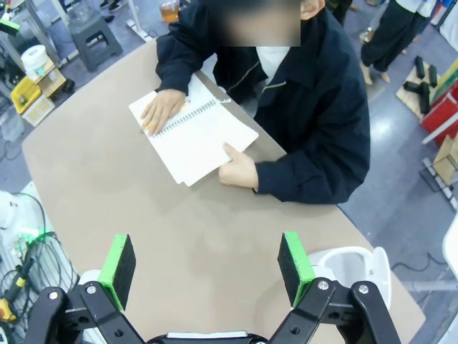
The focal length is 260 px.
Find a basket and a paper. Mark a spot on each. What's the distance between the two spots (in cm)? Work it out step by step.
Basket: at (41, 107), depth ≈ 157.5 cm
Paper: at (188, 145), depth ≈ 66.6 cm
Difference in the image plane ≈ 142.0 cm
Depth difference = 157.5 − 66.6 = 90.9 cm
Distance = √(difference in the image plane² + depth difference²) = √(142.0² + 90.9²) = 168.6 cm
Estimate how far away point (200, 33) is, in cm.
62.9
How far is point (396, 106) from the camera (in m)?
1.688
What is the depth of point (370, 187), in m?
1.481
